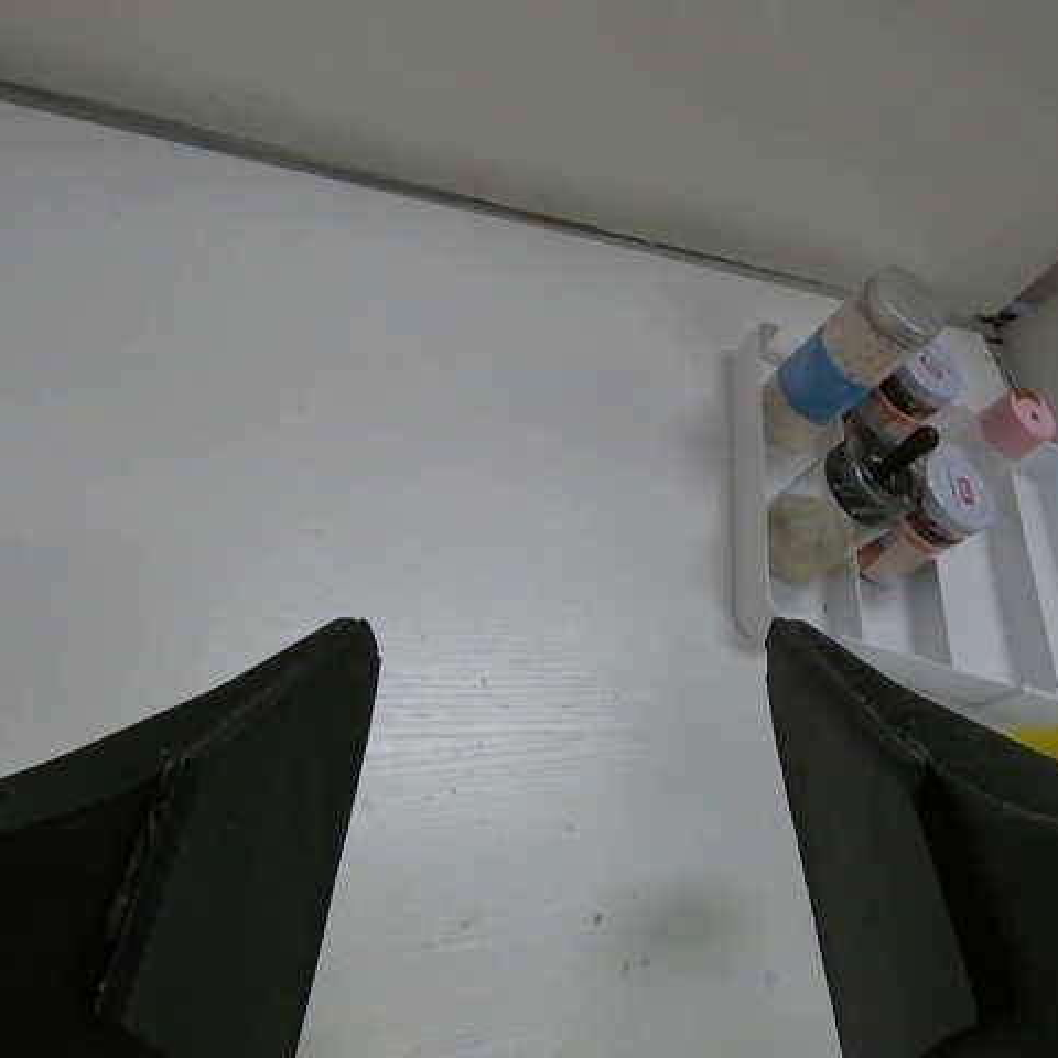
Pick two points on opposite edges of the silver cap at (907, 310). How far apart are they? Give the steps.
Physical size ≈ 5.6 cm
Endpoints: (872, 276), (933, 336)
Size in the image = √((933 − 872)² + (336 − 276)²) = 86 px
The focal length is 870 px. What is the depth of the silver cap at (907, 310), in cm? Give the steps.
Depth = focal length × physical size / size in the image = 870 × 5.6 / 86 = 56.7 cm
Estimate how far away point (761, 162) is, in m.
0.683
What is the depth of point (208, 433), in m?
0.460
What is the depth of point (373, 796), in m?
0.415
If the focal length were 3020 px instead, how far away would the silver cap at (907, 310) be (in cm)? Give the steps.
Depth = focal length × physical size / size in the image = 3020 × 5.6 / 86 = 196.7 cm
